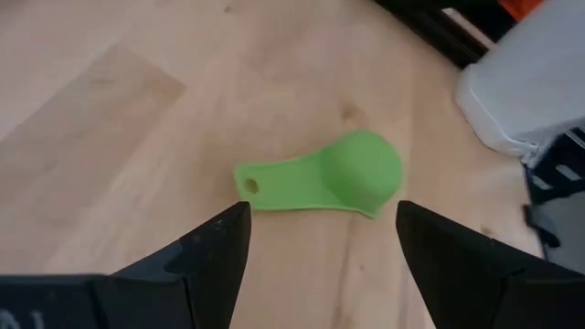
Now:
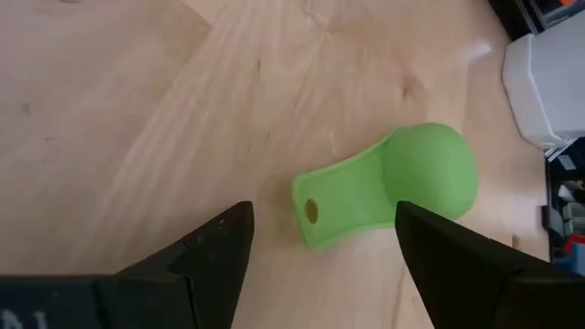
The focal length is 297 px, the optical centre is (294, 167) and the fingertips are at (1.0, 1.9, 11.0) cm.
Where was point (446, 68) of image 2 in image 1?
[388, 98]
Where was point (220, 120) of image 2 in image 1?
[190, 140]
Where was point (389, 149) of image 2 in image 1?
[325, 152]
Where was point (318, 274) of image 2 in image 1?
[267, 236]
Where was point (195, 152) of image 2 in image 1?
[172, 160]
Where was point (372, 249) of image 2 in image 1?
[317, 221]
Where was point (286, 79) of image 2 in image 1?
[240, 113]
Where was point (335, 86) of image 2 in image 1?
[280, 114]
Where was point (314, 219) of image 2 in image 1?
[254, 192]
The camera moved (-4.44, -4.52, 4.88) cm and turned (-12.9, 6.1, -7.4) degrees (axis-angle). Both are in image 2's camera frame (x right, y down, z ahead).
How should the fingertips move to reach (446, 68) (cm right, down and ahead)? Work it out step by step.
Match in image 1: (388, 98)
Lens distortion: small
With the camera's turn undone = (388, 98) rotated by (12.9, -6.1, 7.4) degrees = (373, 38)
Disparity in x = 373 - 446 = -73 px
Pixels from centre = 373 - 294 = 79 px
Depth = (focal length * move right - pixels from centre * move ahead) / disparity = (297 * (-4.44) - 79 * 4.88) / (-73) = (-1318.68 - 385.52) / (-73) = -1704.2 / (-73) = 23.3 cm
Right of the camera = (x - centre x) * depth / focal length = (446 - 294) * 23.3 / 297 = 11.9 cm
Down from the camera = (y - centre y) * depth / focal length = (68 - 167) * 23.3 / 297 = -7.8 cm
From the fingertips = (right, down, depth) - fingertips = (11.9, -7.8, 23.3) - (1.0, 1.9, 11.0) = (10.9, -9.7, 12.3) cm
Between the fingers? no
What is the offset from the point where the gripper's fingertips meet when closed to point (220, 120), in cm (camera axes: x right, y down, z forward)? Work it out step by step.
Match in image 1: (190, 140)
Lens distortion: small
With the camera's turn undone = (190, 140) rotated by (12.9, -6.1, 7.4) degrees = (156, 50)
Disparity in y = 50 - 120 = -70 px
Pixels from centre = 50 - 167 = -117 px
Depth = (focal length * move down - pixels from centre * move ahead) / disparity = (297 * (-4.52) - (-117) * 4.88) / (-70) = (-1342.44 - (-570.96)) / (-70) = -771.48 / (-70) = 11.0 cm
Right of the camera = (x - centre x) * depth / focal length = (220 - 294) * 11.0 / 297 = -2.7 cm
Down from the camera = (y - centre y) * depth / focal length = (120 - 167) * 11.0 / 297 = -1.7 cm
From the fingertips = (right, down, depth) - fingertips = (-2.7, -1.7, 11.0) - (1.0, 1.9, 11.0) = (-3.7, -3.6, 0.0) cm
Between the fingers? no
